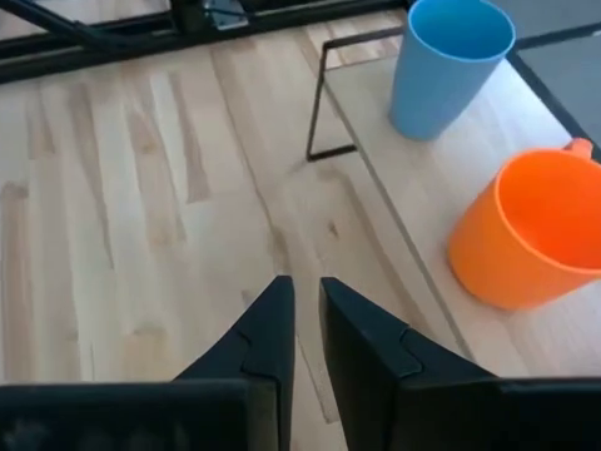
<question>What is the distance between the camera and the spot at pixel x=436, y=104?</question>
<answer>33.6 centimeters</answer>
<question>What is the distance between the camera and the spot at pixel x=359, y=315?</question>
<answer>8.4 centimeters</answer>
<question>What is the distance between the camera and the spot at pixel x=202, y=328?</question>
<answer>43.4 centimeters</answer>
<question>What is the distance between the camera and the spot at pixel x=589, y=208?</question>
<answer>27.6 centimeters</answer>
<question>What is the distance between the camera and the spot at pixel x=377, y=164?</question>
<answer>36.8 centimeters</answer>
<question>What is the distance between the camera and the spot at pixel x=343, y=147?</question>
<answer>56.3 centimeters</answer>
